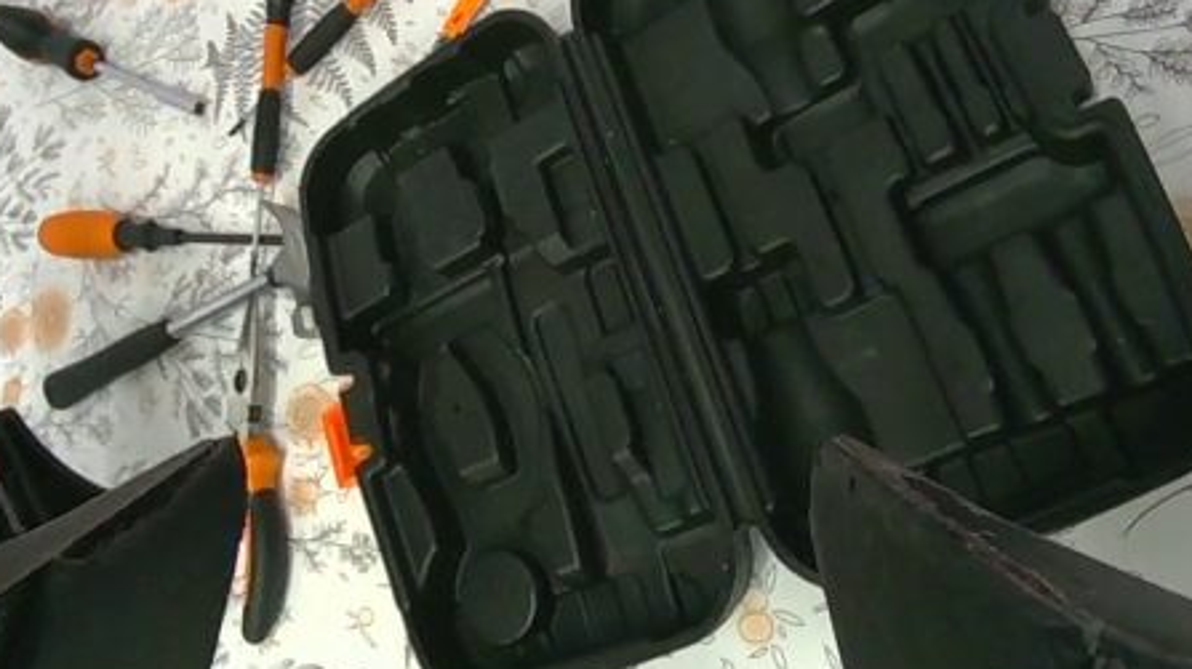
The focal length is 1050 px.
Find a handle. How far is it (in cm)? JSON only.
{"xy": [102, 369], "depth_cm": 55.9}
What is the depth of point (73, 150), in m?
0.621
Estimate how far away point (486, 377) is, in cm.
42.6
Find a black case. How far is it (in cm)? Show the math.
Position in the image: (814, 195)
Edge pixels: (346, 407), (1090, 97)
Size in pixels = √((1090 − 346)² + (407 − 97)²) = 806 px
Actual size ≈ 29.1 cm
Depth = focal length × actual size ÷ size in pixels = 1050 × 29.1 ÷ 806 = 37.9 cm
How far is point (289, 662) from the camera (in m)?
0.482
